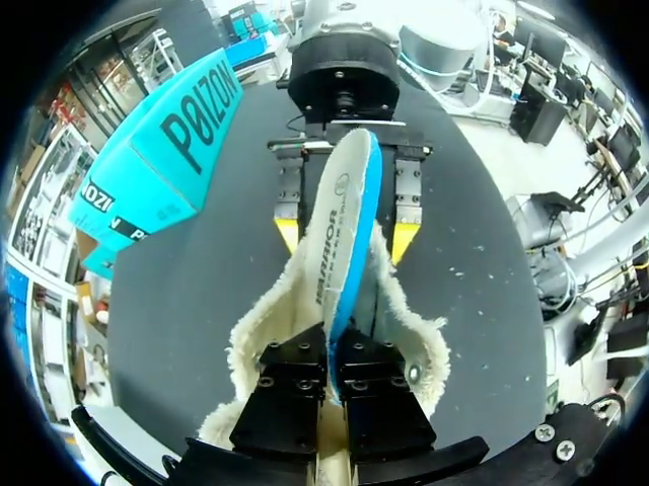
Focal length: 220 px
So is the surface at x=215, y=270 further from the camera than 7 inches, would you say? (yes/no)
yes
Check whether the distance from the camera to the surface at x=483, y=212 exceeds 3 inches. (yes/no)
yes
Which of the surface at x=177, y=351 and the surface at x=348, y=374 is the camera farther from?
My answer is the surface at x=177, y=351.
